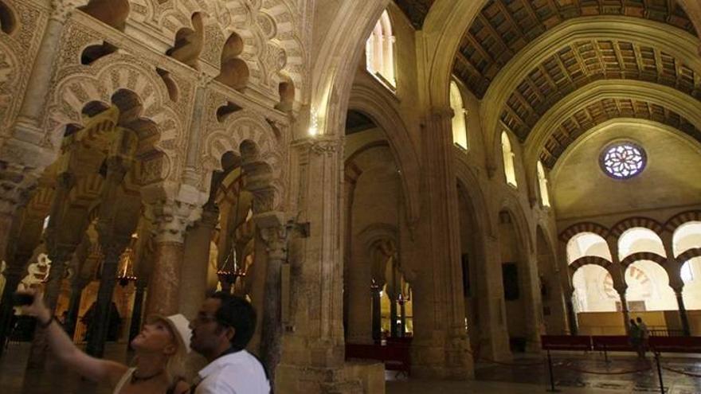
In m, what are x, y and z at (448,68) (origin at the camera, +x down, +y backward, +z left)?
(-3.74, -12.93, -2.85)

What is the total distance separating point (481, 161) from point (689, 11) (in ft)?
32.3

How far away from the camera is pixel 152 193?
520cm

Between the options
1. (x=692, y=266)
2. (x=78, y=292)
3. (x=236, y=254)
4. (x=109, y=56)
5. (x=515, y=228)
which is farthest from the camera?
(x=692, y=266)

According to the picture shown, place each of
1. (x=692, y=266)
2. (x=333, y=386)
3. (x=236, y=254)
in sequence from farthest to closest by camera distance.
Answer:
(x=692, y=266), (x=236, y=254), (x=333, y=386)

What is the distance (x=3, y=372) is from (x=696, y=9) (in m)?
12.7

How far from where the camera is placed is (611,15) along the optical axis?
15312 millimetres

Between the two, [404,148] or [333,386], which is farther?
[404,148]

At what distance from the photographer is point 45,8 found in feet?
14.5

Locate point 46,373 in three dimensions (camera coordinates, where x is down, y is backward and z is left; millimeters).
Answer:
(3167, -7988, 5442)

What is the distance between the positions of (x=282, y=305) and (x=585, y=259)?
21105mm

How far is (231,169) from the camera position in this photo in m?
8.82

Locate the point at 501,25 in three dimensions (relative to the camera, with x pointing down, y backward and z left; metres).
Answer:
(-5.95, -15.51, -5.25)

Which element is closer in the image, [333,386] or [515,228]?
[333,386]

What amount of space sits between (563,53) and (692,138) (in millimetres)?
9105

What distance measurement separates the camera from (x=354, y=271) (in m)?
14.2

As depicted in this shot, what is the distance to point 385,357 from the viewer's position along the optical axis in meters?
10.5

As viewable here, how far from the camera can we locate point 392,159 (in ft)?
47.1

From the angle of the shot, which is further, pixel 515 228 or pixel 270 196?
pixel 515 228

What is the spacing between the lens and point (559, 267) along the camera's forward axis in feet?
75.5

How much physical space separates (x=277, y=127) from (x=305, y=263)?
2.13m

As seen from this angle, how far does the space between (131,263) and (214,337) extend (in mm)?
15500

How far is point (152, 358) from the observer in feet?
5.98
